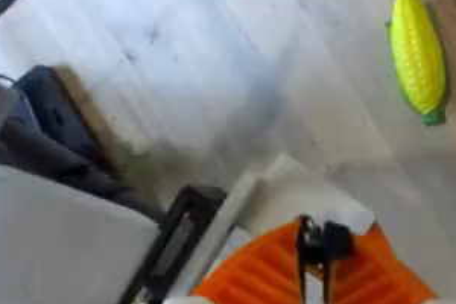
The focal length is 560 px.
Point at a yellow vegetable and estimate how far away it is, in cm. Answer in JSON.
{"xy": [417, 52], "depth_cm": 38.4}
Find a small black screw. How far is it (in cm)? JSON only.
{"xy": [324, 242], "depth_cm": 17.9}
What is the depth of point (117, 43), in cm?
45.8
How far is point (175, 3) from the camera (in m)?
0.447
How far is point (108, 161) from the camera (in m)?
0.468
